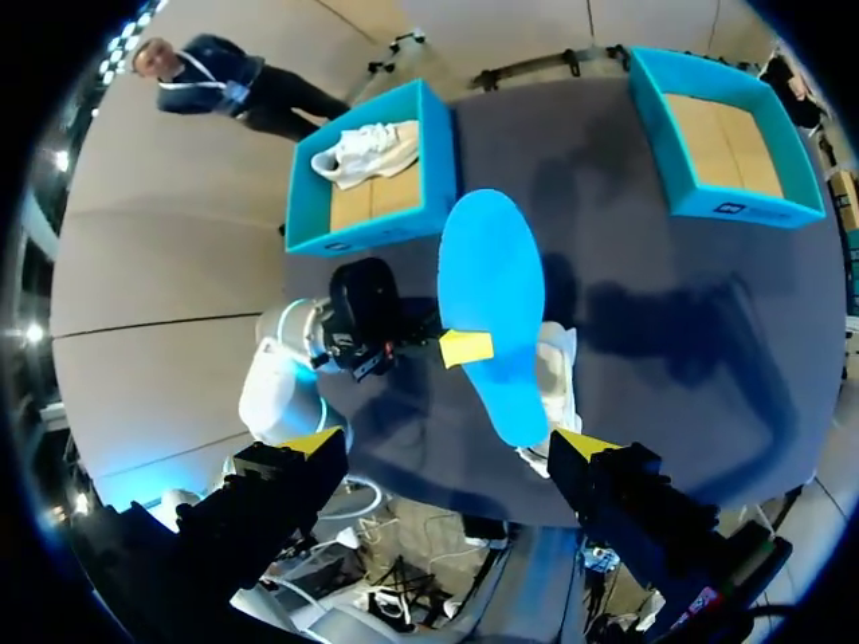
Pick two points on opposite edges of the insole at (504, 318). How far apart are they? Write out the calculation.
Actual size ≈ 8.4 cm
Edges: (441, 320), (543, 317)
Size in the image = √((543 − 441)² + (320 − 317)²) = 102 px
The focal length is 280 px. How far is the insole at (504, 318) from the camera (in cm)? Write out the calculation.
Depth = focal length × actual size ÷ size in the image = 280 × 8.4 ÷ 102 = 23.1 cm
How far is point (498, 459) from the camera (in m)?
0.537
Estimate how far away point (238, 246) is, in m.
1.353
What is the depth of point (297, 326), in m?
0.305
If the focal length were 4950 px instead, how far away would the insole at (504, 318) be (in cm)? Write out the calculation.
Depth = focal length × actual size ÷ size in the image = 4950 × 8.4 ÷ 102 = 407.6 cm
